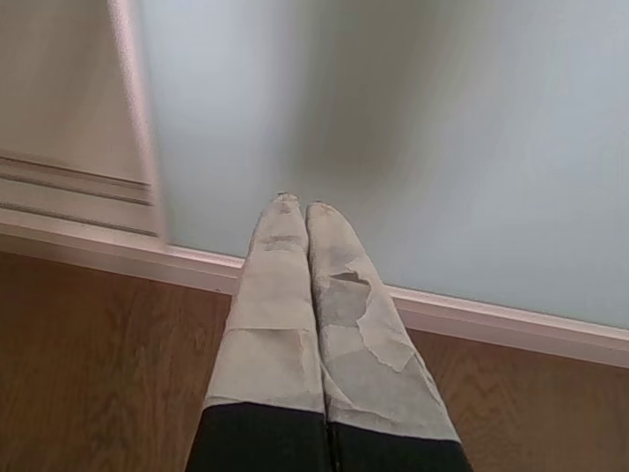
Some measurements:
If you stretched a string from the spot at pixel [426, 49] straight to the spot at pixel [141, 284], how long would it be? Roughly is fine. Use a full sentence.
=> distance from the spot at pixel [426, 49] to the spot at pixel [141, 284] is roughly 56 cm
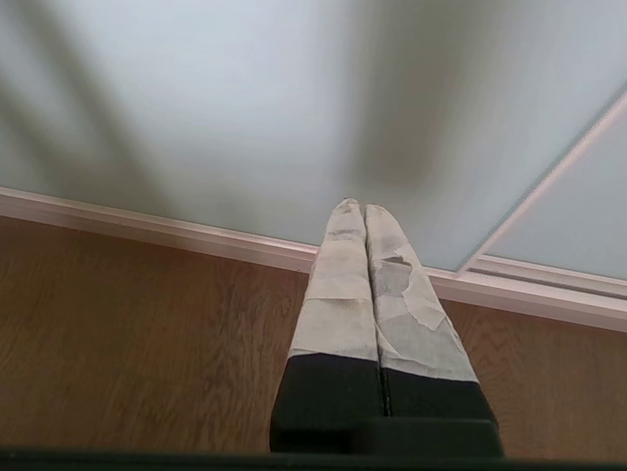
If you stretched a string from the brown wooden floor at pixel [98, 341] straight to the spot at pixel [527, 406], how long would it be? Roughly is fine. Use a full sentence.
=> distance from the brown wooden floor at pixel [98, 341] to the spot at pixel [527, 406] is roughly 76 cm
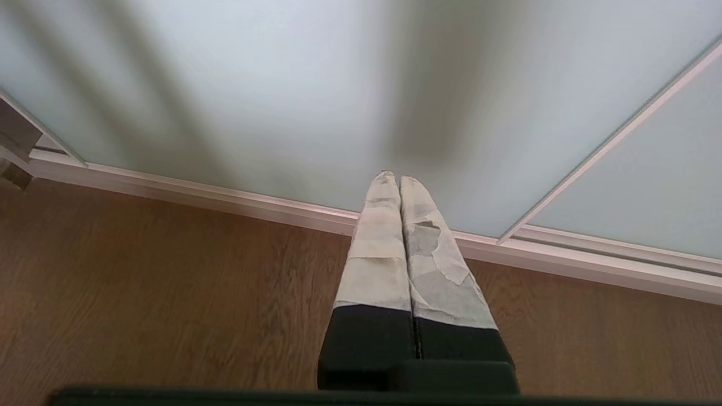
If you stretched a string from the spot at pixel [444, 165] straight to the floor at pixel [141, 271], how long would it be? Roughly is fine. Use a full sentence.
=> distance from the spot at pixel [444, 165] to the floor at pixel [141, 271] is roughly 64 cm
